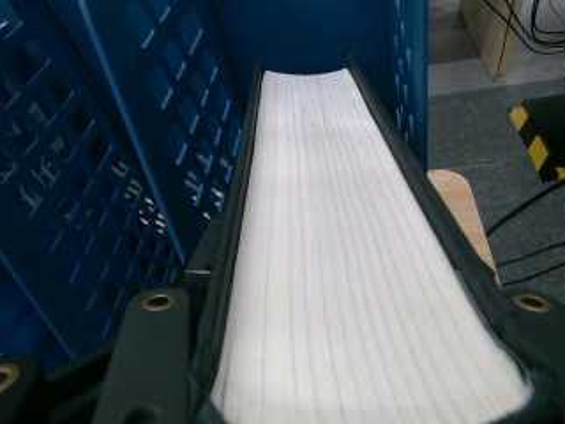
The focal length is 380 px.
How far does the camera sit from the spot at pixel (99, 343) in inches? Format: JSON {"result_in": 8.1}
How far is the spot at pixel (361, 32) away from the spot at pixel (451, 83) in inches? Format: JSON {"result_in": 56.0}
Let me know the depth of the spot at pixel (451, 83). [inches] Format: JSON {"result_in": 55.5}
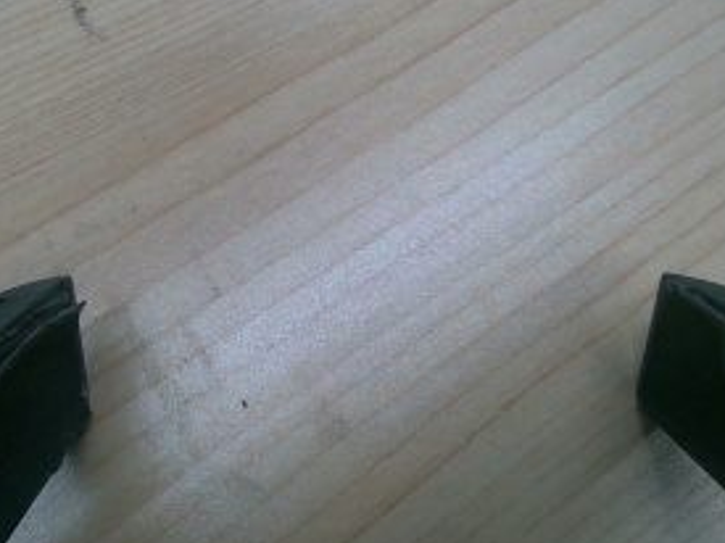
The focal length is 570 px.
How far does the camera sit from the spot at pixel (428, 299) in inches? Format: JSON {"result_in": 4.1}
How far is the spot at pixel (259, 351) away from the spot at pixel (428, 299) in inches? Format: JSON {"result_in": 1.2}
Let me know the depth of the spot at pixel (259, 351). [inches] Format: JSON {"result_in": 3.9}
